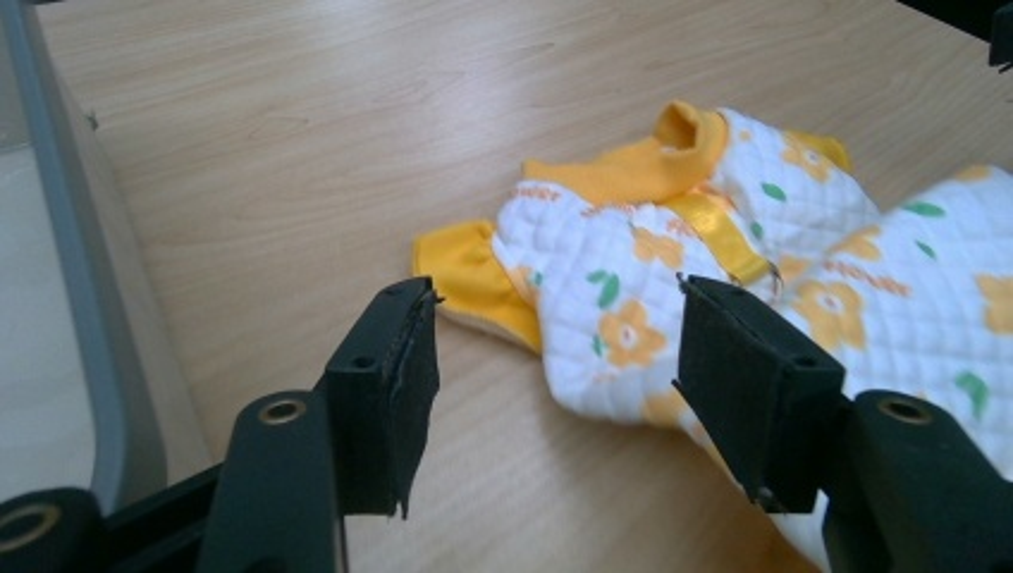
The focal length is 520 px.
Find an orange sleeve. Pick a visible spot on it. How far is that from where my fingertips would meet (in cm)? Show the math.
Where the fingertips would meet: pixel (551, 321), depth ≈ 11.4 cm
Orange sleeve: pixel (471, 268), depth ≈ 21.1 cm
Forward = object depth − fingertip depth = 21.1 − 11.4 = 9.7 cm
Right of the fingertips ≈ -2.4 cm
Down from the fingertips ≈ -1.5 cm
Straight-line distance = √(forward² + right² + down²) = √(9.7² + (-2.4)² + (-1.5)²) = 10.1 cm
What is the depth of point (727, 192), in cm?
24.0
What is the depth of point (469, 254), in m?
0.216
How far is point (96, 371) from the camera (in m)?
0.093
